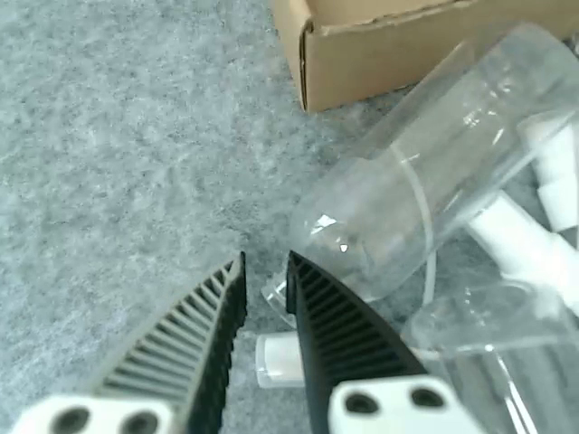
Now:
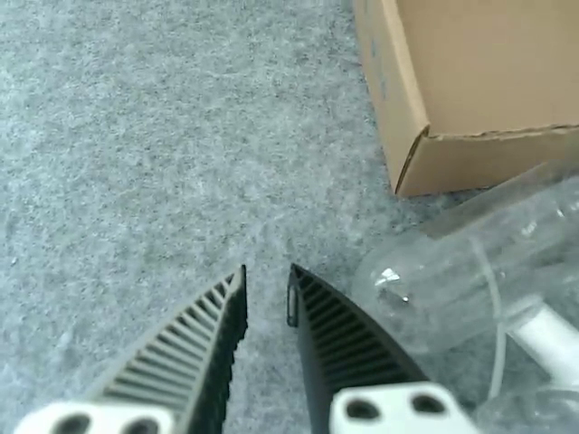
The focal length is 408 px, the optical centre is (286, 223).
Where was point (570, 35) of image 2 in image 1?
out of view
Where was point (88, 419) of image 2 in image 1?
on the gripper
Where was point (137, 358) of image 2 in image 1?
on the gripper
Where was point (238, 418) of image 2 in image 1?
hidden
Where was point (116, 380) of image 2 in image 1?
on the gripper
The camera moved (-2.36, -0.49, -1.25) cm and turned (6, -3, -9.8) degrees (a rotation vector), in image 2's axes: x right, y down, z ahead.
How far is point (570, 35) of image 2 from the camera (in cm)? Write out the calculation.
Same point in image 1: out of view, so can't triangulate
Estimated depth: about 20.9 cm
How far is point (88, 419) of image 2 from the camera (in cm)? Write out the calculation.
Same point in image 1: it moves with the camera, so can't triangulate
Estimated depth: about 7.3 cm
